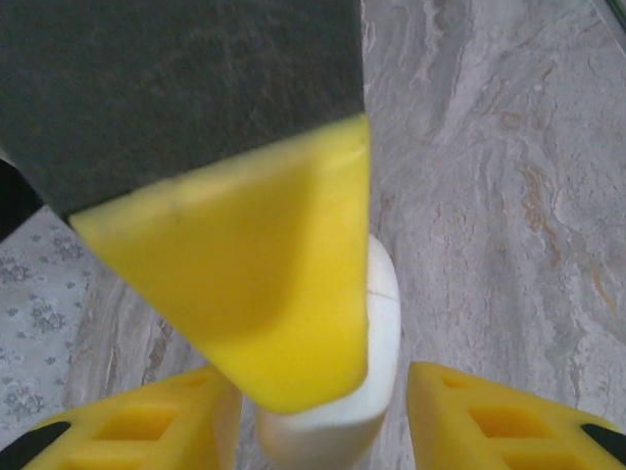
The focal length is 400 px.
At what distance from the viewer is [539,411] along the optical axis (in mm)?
67

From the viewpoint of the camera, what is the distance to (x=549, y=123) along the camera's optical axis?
0.932 ft

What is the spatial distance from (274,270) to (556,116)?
1.008 feet

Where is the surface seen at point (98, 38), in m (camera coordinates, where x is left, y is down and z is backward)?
(0.021, -0.019, -0.039)

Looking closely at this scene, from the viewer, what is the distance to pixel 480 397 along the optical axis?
0.236 ft

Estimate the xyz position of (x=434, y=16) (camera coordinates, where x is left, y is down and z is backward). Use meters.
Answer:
(-0.120, -0.216, -0.392)

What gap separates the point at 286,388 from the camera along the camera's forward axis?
5.8 centimetres

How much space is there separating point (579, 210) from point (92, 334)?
595 mm

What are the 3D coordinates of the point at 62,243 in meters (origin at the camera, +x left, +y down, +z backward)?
(0.403, 0.014, -0.644)

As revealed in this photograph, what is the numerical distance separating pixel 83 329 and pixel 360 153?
65.7 centimetres

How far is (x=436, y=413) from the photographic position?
72mm

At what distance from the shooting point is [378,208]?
1.141 ft

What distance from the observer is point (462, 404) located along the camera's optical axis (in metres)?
0.070

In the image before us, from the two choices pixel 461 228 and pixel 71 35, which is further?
pixel 461 228

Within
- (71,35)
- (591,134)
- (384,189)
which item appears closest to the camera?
(71,35)

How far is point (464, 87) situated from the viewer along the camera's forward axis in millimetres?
340

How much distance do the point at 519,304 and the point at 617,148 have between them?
0.118 m

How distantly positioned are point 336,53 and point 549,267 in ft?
0.839

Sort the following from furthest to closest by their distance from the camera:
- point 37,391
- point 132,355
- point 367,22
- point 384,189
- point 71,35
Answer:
1. point 37,391
2. point 132,355
3. point 367,22
4. point 384,189
5. point 71,35

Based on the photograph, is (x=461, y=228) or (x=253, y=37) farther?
(x=461, y=228)

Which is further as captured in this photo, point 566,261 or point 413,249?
point 413,249

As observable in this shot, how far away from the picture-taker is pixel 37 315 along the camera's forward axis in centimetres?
58.3

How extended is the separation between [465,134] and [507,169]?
5.0 centimetres
